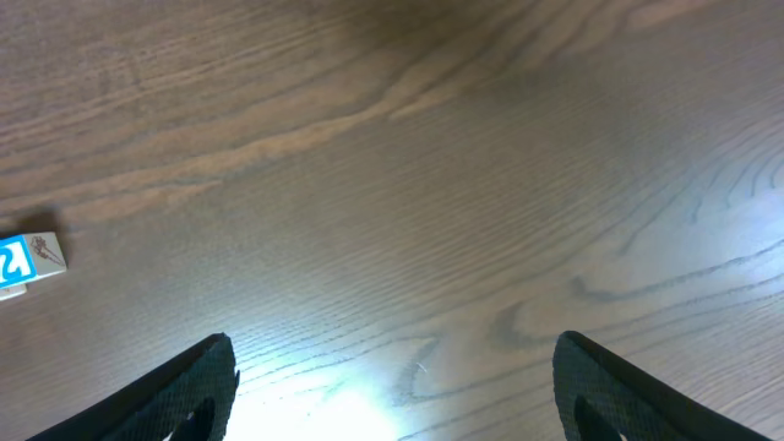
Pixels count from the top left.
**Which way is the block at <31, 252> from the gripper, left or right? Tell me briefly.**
For the block at <31, 252>, it's left.

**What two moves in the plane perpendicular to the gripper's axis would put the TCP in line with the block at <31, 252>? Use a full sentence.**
It's 23.5 cm left and 5.6 cm down in the gripper's frame.

